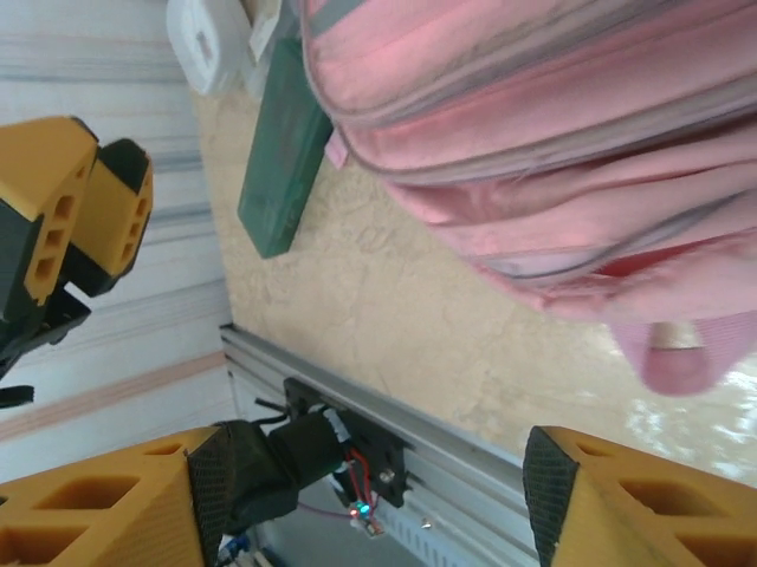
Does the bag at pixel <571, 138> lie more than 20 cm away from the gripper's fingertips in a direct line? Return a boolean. false
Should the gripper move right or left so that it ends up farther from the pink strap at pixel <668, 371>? left
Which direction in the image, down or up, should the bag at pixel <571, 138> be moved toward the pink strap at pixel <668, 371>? down
